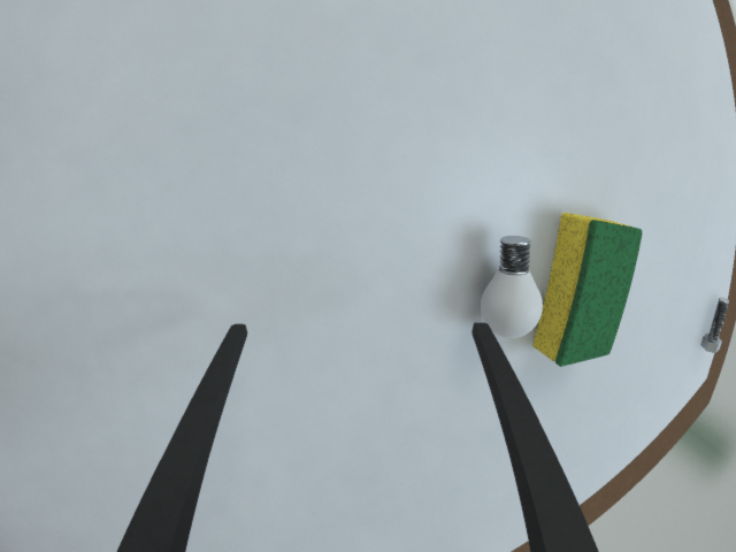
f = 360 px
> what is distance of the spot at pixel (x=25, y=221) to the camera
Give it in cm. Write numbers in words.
Twelve centimetres
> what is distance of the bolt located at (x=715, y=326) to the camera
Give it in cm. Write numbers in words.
Thirty-five centimetres
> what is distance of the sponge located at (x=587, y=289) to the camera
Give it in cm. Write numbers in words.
Nineteen centimetres
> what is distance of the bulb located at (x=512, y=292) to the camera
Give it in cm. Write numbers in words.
Seventeen centimetres
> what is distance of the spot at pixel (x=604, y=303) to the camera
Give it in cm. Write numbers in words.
Twenty centimetres
